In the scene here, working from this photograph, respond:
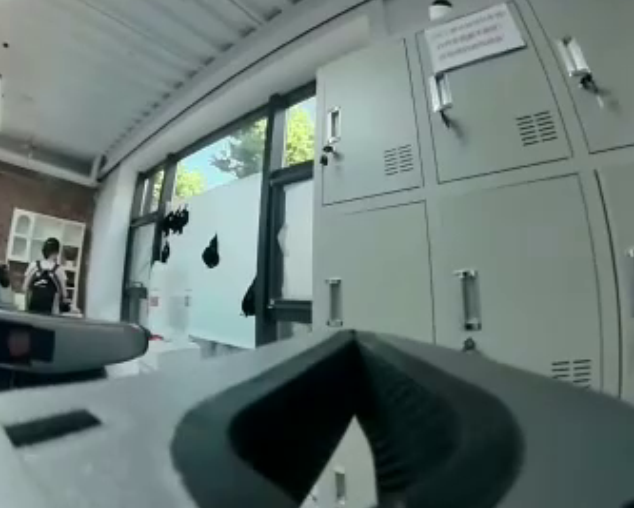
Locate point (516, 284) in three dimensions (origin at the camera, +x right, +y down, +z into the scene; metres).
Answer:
(0.335, 0.065, 0.425)

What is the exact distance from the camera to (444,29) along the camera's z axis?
0.510m

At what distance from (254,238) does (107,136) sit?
2.615 m

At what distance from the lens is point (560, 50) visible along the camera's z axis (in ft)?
1.155

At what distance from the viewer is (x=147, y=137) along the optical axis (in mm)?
2681

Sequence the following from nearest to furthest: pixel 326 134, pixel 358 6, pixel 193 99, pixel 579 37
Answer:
pixel 579 37, pixel 326 134, pixel 358 6, pixel 193 99

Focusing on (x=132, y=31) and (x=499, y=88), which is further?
(x=132, y=31)

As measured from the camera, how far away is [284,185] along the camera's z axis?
1.769 m

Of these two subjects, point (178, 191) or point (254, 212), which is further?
point (178, 191)

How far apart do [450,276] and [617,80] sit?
503 millimetres

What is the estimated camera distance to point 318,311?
0.678 meters

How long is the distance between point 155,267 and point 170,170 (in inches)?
64.30

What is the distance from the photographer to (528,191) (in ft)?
1.359

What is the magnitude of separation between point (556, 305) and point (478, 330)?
0.461 ft

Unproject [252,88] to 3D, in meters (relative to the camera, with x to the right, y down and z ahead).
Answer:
(-0.490, -1.138, 1.815)

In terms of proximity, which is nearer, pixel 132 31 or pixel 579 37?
pixel 579 37

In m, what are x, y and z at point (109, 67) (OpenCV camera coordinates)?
(-1.765, -1.401, 1.827)

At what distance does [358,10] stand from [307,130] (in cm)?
79.2

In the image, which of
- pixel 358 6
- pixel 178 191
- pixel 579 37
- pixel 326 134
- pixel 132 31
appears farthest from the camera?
pixel 178 191

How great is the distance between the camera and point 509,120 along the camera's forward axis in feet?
1.416

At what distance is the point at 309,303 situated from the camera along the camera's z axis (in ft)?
5.247

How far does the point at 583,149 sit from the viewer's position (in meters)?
0.349

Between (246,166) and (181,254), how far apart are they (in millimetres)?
1030
